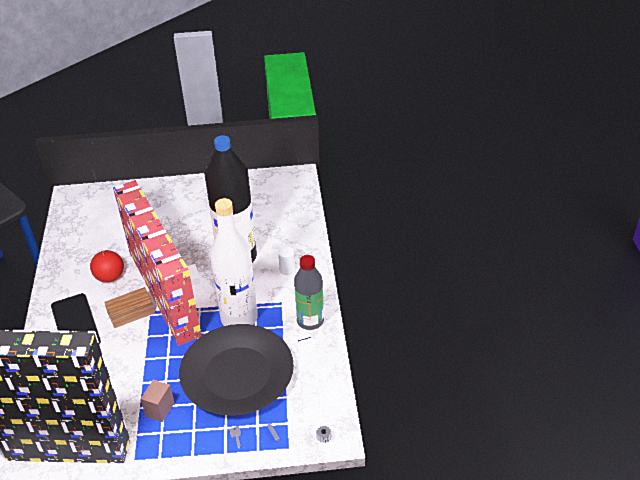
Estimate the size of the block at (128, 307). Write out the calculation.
Real size ≈ 8.8 cm
Endpoints: (108, 315), (150, 299)
Size in the image = √((150 - 108)² + (315 - 299)²) = 45 px
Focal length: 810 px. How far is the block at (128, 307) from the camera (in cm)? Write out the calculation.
Depth = focal length × real size / size in the image = 810 × 8.8 / 45 = 158.4 cm
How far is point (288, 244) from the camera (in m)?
1.814
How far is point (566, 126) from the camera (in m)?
3.579
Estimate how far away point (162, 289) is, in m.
1.534
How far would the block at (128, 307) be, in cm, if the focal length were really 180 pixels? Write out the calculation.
Depth = focal length × real size / size in the image = 180 × 8.8 / 45 = 35.2 cm
